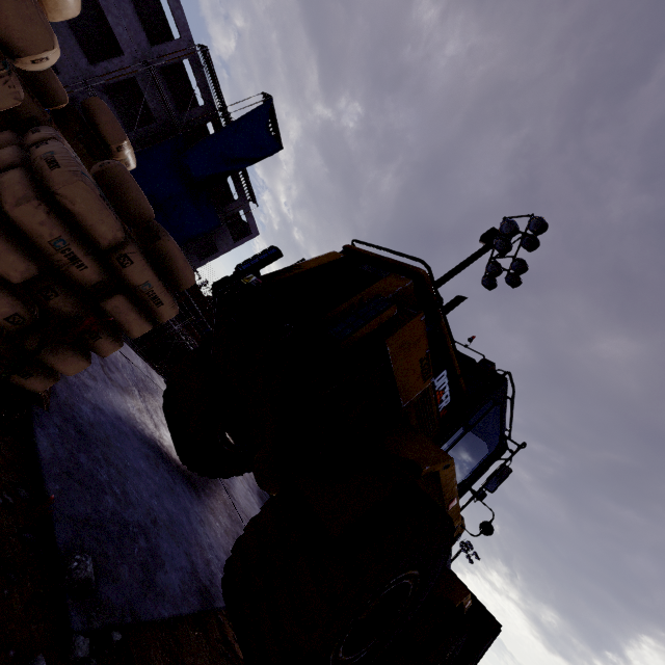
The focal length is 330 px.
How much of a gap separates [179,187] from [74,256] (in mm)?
29417

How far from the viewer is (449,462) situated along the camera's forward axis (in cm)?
268

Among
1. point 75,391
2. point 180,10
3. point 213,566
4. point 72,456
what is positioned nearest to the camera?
point 72,456

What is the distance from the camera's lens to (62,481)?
6.55ft

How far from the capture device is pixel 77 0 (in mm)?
1393

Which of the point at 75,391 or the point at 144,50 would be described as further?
the point at 144,50

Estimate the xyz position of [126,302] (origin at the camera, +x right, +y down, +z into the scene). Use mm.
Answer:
(-1244, -179, 2006)

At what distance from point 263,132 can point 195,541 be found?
3133 cm

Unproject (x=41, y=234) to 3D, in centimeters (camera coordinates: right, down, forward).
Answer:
(-136, -46, 155)

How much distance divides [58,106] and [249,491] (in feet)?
24.1

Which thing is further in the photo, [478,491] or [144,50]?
[144,50]

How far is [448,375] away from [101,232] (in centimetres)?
363

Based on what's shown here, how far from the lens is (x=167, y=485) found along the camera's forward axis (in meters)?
3.43

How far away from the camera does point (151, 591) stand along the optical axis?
2.09 m

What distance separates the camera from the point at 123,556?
206 cm

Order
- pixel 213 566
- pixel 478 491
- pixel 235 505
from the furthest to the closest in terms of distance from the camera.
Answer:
1. pixel 235 505
2. pixel 478 491
3. pixel 213 566

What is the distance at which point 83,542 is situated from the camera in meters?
1.83

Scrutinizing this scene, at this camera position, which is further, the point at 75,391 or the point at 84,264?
the point at 75,391

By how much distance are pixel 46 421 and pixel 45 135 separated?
1.77 m

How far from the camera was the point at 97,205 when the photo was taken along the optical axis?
164 cm

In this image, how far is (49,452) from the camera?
205 cm

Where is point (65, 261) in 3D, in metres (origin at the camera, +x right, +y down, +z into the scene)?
(-1.35, -0.36, 1.69)

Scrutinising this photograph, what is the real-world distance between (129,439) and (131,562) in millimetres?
1465
